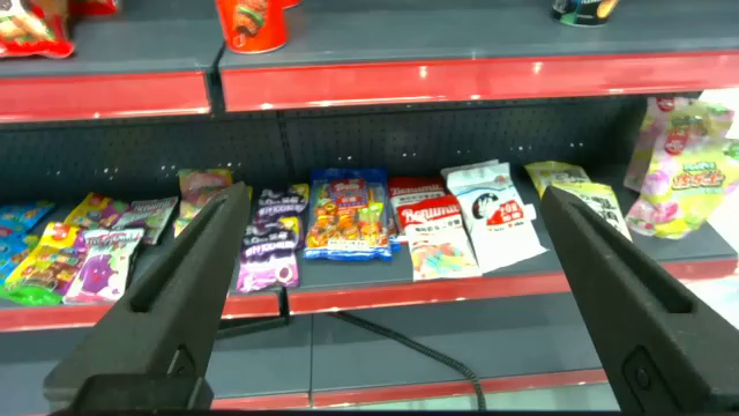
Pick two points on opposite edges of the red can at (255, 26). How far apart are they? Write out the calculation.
Actual span ≈ 6.3 cm
Endpoints: (222, 26), (285, 26)
Apparent span = 285 − 222 = 63 px
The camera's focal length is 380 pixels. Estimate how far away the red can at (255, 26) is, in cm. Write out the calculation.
Distance = focal length × actual span / apparent span = 380 × 6.3 / 63 = 38.0 cm
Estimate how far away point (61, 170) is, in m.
0.80
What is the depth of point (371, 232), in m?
0.71
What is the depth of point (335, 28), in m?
0.44
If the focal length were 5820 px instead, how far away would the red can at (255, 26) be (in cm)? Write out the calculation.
Distance = focal length × actual span / apparent span = 5820 × 6.3 / 63 = 582.0 cm
